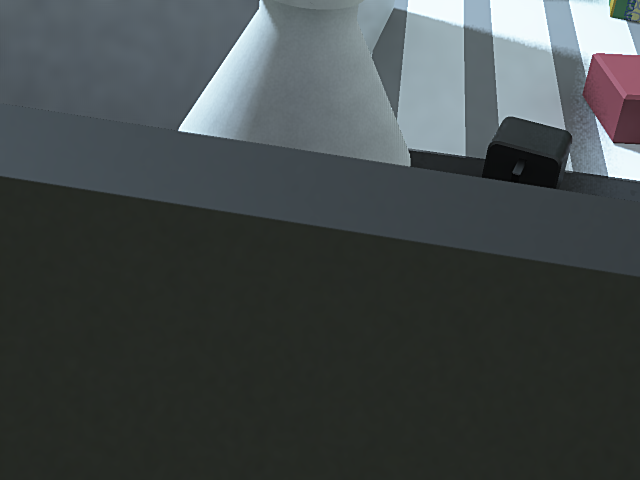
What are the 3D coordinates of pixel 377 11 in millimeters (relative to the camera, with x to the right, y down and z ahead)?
(36, -141, 713)

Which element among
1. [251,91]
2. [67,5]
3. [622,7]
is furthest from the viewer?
[622,7]

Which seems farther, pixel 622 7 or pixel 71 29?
pixel 622 7

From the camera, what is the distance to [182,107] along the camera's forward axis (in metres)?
0.573

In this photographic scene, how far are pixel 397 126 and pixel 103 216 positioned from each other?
0.176 meters

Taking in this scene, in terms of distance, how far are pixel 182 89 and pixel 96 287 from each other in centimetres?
41.4

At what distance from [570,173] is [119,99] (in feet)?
0.797

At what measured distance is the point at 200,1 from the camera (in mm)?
541

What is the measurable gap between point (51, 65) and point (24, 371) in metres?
0.427

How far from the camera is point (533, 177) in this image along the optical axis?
0.575m

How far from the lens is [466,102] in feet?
2.237

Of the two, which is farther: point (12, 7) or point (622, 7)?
point (622, 7)

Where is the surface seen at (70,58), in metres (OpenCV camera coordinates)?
(-0.124, -0.090, 0.572)

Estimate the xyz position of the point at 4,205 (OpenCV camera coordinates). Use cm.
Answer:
(-4.3, -0.5, 15.8)

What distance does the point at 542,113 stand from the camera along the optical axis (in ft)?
2.232

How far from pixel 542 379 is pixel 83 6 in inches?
17.33

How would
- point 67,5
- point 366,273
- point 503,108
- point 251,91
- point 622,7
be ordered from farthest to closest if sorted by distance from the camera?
point 622,7
point 503,108
point 67,5
point 251,91
point 366,273

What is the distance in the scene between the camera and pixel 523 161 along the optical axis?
1.868 ft

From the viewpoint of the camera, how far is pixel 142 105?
1.894ft

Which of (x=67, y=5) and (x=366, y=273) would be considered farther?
(x=67, y=5)

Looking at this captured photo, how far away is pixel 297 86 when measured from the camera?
0.973 feet

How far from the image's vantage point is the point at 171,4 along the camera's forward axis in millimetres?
545
